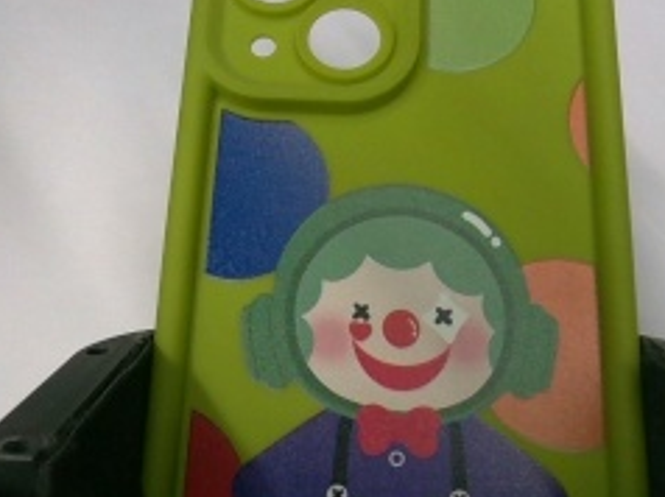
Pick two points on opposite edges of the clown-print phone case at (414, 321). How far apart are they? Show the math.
Actual size: about 6.5 cm
Edges: (160, 321), (632, 321)
Apparent size = 632 - 160 = 472 px
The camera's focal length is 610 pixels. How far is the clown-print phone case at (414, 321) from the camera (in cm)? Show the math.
Depth = focal length * actual size / apparent size = 610 * 6.5 / 472 = 8.4 cm
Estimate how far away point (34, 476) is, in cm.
5.9
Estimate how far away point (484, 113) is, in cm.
9.1
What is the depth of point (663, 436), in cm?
7.8
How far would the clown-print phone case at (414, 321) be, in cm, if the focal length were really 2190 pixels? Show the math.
Depth = focal length * actual size / apparent size = 2190 * 6.5 / 472 = 30.2 cm
